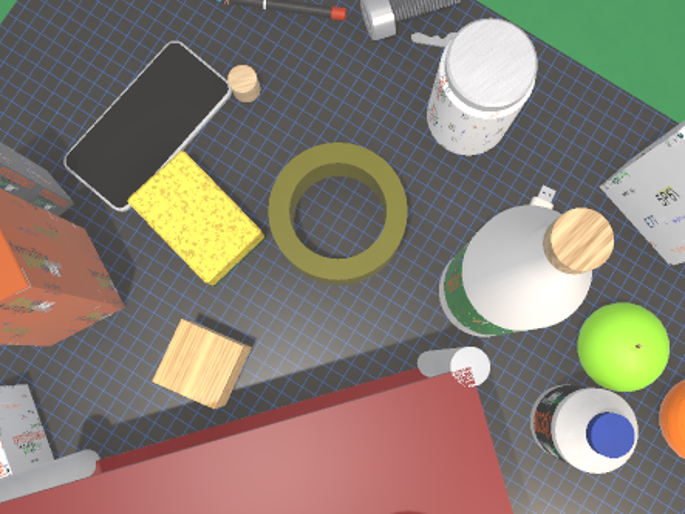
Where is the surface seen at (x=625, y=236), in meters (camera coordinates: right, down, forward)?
(0.240, -0.018, 0.684)

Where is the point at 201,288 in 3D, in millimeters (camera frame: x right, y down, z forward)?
(-115, 26, 685)

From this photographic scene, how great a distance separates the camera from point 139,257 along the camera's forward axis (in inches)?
27.12

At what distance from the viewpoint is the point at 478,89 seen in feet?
1.853

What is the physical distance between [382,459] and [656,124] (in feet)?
1.402

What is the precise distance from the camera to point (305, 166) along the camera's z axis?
647 millimetres

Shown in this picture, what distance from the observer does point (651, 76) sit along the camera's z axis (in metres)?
1.669

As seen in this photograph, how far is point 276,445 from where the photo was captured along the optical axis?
42.9 cm

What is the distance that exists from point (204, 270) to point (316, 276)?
89 millimetres

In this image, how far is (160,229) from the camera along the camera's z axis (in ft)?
2.149

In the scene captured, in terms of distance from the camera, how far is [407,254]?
0.685m

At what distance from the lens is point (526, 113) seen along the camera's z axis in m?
0.698

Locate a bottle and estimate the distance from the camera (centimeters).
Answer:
(524,270), 44.5 centimeters
